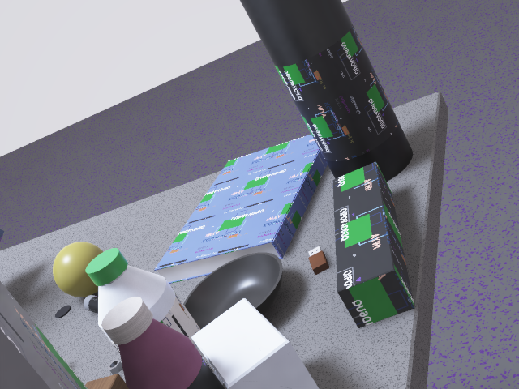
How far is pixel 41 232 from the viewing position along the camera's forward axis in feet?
12.947

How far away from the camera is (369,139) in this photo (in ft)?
2.370

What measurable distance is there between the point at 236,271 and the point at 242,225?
82 mm

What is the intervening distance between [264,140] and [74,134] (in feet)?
9.143

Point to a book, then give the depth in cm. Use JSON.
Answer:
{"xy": [247, 210], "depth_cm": 79.9}

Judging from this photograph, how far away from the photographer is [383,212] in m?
0.611

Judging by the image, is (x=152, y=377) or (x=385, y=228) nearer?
(x=152, y=377)

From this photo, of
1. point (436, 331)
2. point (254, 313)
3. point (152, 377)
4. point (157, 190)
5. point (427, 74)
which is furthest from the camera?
point (157, 190)

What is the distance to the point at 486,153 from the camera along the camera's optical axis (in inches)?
89.88

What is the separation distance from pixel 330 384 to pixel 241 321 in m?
0.083

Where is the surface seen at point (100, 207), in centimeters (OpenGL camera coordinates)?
(-84.9, -6.7, -380.6)

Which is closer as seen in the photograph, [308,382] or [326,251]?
[308,382]

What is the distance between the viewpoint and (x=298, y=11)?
666mm

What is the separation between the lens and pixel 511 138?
7.494 feet

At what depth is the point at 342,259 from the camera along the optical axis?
580 millimetres

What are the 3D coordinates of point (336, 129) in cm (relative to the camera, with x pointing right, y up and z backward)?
(7.7, 6.6, -71.9)

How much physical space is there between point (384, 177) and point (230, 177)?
9.32 inches

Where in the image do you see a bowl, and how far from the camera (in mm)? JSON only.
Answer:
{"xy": [236, 286], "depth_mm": 697}

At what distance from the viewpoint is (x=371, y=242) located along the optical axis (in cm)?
58.0
